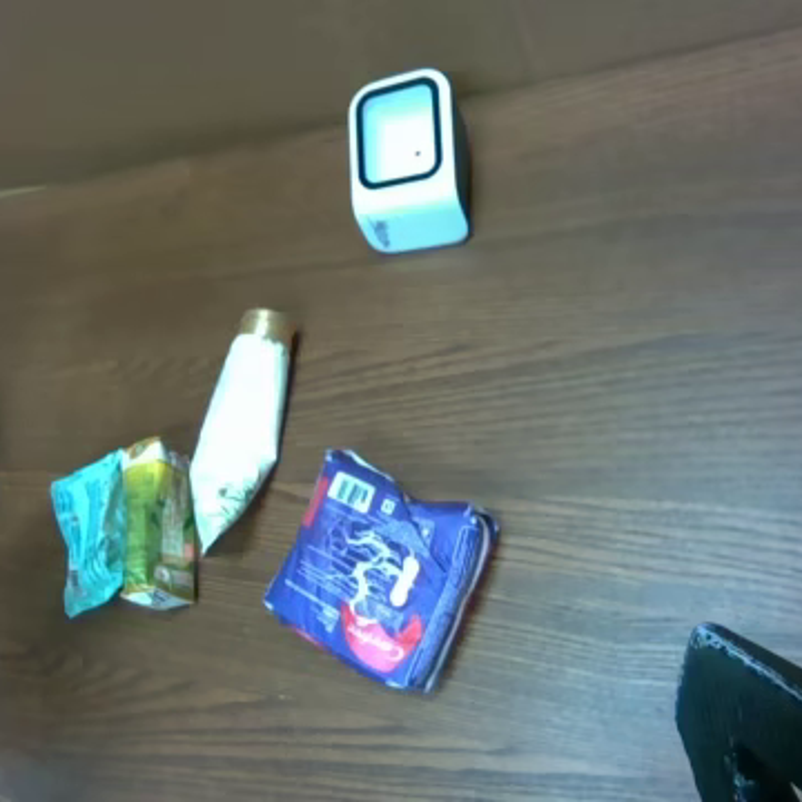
Operator: In terms of width, is the purple packet larger than 60 mm? Write 1 for yes and 0 for no.
Robot: 1
Operator: For the purple packet at (x=373, y=587) to reach the location of the barcode label at (x=348, y=491), what distances along the camera's left/right, up/down and forward/back are needed?
Robot: 14 mm left, 57 mm up, 38 mm forward
